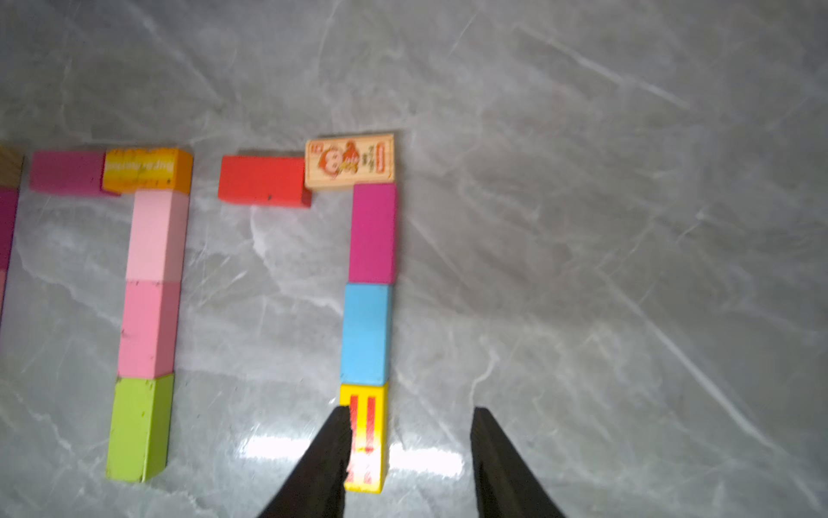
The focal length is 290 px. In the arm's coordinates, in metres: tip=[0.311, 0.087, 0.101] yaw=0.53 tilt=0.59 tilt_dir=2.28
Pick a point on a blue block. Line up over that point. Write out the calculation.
Blue block: at (366, 328)
Spot straight below the gripper: (430, 359)
Gap right in the picture ~ -0.039 m
Gap up in the picture ~ 0.019 m
Picture right, in the arm's axes = (cos(yaw), sin(yaw)) = (cos(0.53), sin(0.53)) = (0.863, 0.506)
Picture up, in the arm's axes = (-sin(yaw), cos(yaw)) = (-0.506, 0.863)
Move = gap right * picture right + gap up * picture up = -0.039 * (0.863, 0.506) + 0.019 * (-0.506, 0.863) = (-0.043, -0.003) m
New position = tip + move = (0.311, 0.087) + (-0.043, -0.003) = (0.268, 0.084) m
Length of the move = sqrt((-0.043)**2 + (-0.003)**2) = 0.043 m
Already lined up (within 0.02 m)? 0.043 >= 0.02, so no
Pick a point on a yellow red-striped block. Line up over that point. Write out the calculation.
Yellow red-striped block: at (366, 400)
Spot straight below the gripper: (430, 359)
Gap right in the picture ~ -0.038 m
Gap up in the picture ~ -0.021 m
Picture right, in the arm's axes = (cos(yaw), sin(yaw)) = (cos(0.53), sin(0.53)) = (0.863, 0.506)
Picture up, in the arm's axes = (-sin(yaw), cos(yaw)) = (-0.506, 0.863)
Move = gap right * picture right + gap up * picture up = -0.038 * (0.863, 0.506) + (-0.021) * (-0.506, 0.863) = (-0.022, -0.037) m
New position = tip + move = (0.311, 0.087) + (-0.022, -0.037) = (0.289, 0.050) m
Length of the move = sqrt((-0.022)**2 + (-0.037)**2) = 0.043 m
Already lined up (within 0.02 m)? 0.043 >= 0.02, so no
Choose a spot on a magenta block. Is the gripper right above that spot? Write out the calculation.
Magenta block: at (372, 218)
Spot straight below the gripper: (430, 359)
Gap right in the picture ~ -0.037 m
Gap up in the picture ~ 0.084 m
Picture right, in the arm's axes = (cos(yaw), sin(yaw)) = (cos(0.53), sin(0.53)) = (0.863, 0.506)
Picture up, in the arm's axes = (-sin(yaw), cos(yaw)) = (-0.506, 0.863)
Move = gap right * picture right + gap up * picture up = -0.037 * (0.863, 0.506) + 0.084 * (-0.506, 0.863) = (-0.074, 0.054) m
New position = tip + move = (0.311, 0.087) + (-0.074, 0.054) = (0.237, 0.141) m
Length of the move = sqrt((-0.074)**2 + 0.054**2) = 0.092 m
Lined up (within 0.02 m)? 0.092 >= 0.02, so no
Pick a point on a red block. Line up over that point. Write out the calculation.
Red block: at (260, 180)
Spot straight below the gripper: (430, 359)
Gap right in the picture ~ -0.113 m
Gap up in the picture ~ 0.109 m
Picture right, in the arm's axes = (cos(yaw), sin(yaw)) = (cos(0.53), sin(0.53)) = (0.863, 0.506)
Picture up, in the arm's axes = (-sin(yaw), cos(yaw)) = (-0.506, 0.863)
Move = gap right * picture right + gap up * picture up = -0.113 * (0.863, 0.506) + 0.109 * (-0.506, 0.863) = (-0.153, 0.037) m
New position = tip + move = (0.311, 0.087) + (-0.153, 0.037) = (0.158, 0.124) m
Length of the move = sqrt((-0.153)**2 + 0.037**2) = 0.157 m
Already lined up (within 0.02 m)? 0.157 >= 0.02, so no
